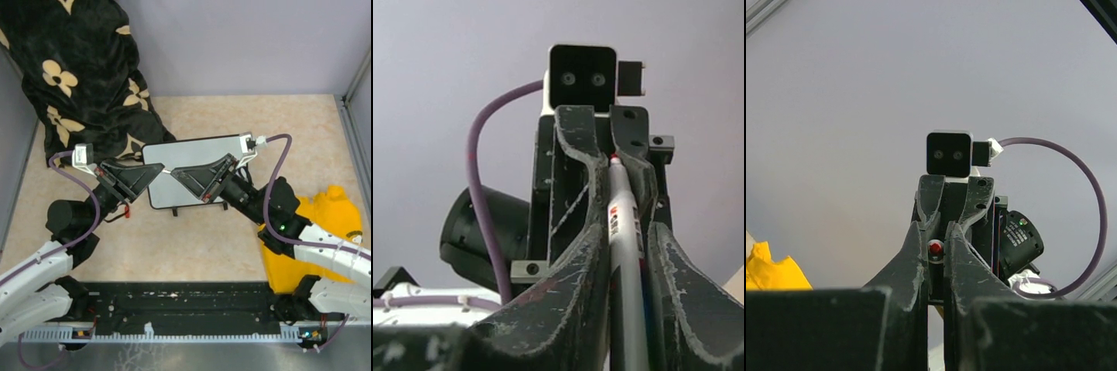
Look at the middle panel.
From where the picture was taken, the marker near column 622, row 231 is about 140 mm away.
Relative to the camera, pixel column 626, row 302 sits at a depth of 111 mm.
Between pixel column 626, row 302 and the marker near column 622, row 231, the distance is 31 mm.
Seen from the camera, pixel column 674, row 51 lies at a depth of 680 mm.
